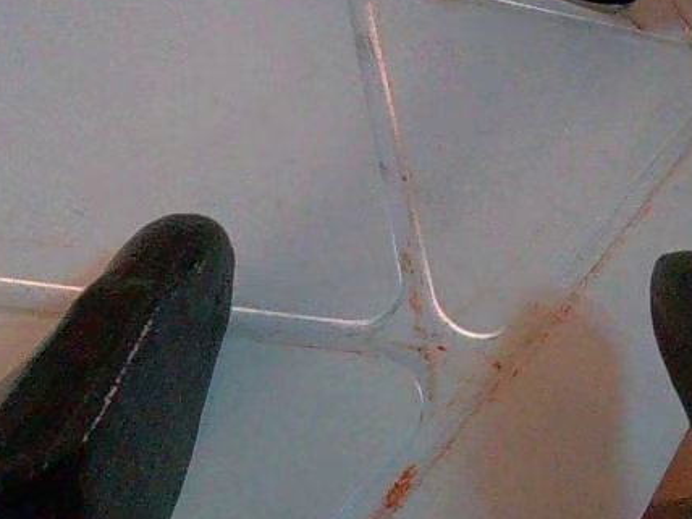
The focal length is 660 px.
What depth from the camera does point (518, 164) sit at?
14.8 centimetres

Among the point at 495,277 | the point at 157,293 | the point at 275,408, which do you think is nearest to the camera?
the point at 157,293

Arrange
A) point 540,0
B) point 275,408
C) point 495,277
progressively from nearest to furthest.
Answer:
point 275,408 < point 495,277 < point 540,0

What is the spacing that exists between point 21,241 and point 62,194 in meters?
0.011

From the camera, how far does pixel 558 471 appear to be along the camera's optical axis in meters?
0.110

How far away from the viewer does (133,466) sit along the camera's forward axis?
0.070 metres

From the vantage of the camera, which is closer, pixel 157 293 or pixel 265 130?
pixel 157 293

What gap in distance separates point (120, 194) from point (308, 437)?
0.184 ft

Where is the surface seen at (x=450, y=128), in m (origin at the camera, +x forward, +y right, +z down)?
(0.150, 0.024, -0.031)

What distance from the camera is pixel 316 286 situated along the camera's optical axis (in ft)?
0.396

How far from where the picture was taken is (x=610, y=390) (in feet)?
0.393

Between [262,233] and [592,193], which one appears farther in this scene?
[592,193]

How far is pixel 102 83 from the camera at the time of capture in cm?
13.7

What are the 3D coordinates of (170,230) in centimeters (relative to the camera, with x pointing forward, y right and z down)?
(9.0, -2.4, -0.4)

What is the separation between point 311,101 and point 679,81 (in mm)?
110

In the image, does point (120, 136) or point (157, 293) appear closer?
point (157, 293)

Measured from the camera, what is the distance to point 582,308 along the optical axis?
0.129 metres

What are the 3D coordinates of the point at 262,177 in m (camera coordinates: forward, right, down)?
(0.132, -0.016, -0.017)

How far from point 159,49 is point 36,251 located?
56 mm

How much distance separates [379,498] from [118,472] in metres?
0.048

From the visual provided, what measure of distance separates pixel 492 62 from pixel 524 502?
0.361ft

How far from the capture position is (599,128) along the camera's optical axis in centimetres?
16.0

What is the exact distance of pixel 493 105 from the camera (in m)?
0.157
